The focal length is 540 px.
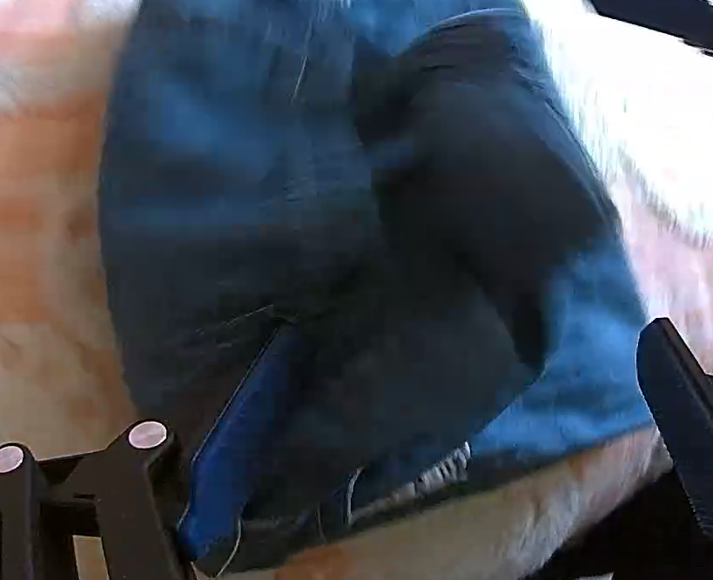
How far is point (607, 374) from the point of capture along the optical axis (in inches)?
7.29

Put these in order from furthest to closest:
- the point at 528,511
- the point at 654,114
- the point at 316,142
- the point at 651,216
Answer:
the point at 654,114 → the point at 651,216 → the point at 528,511 → the point at 316,142

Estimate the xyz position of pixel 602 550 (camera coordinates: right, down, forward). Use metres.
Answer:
(0.157, 0.190, 0.315)

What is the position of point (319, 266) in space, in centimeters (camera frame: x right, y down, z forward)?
(-1.0, -0.6, 13.6)

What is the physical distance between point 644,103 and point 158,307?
28.5 centimetres

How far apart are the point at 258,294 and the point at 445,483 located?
79mm

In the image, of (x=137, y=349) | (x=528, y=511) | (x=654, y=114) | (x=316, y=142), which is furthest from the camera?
(x=654, y=114)

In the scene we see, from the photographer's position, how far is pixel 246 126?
14.2cm

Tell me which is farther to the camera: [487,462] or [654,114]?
[654,114]

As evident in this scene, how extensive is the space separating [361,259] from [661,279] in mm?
166

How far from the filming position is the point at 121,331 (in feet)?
0.426

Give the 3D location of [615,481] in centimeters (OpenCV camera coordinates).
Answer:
(11.0, 9.0, 21.0)

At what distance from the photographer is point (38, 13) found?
170 mm

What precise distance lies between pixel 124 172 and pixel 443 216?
88mm

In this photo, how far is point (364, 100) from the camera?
16.4cm

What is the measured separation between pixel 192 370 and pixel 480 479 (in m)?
0.093

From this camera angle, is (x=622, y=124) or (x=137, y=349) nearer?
(x=137, y=349)

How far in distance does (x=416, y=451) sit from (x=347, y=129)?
0.094 meters

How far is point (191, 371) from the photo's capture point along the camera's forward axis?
0.126m

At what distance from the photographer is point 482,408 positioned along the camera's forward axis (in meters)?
0.140

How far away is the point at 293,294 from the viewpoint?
134 millimetres

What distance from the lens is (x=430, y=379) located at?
0.440ft

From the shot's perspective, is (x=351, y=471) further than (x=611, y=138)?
No
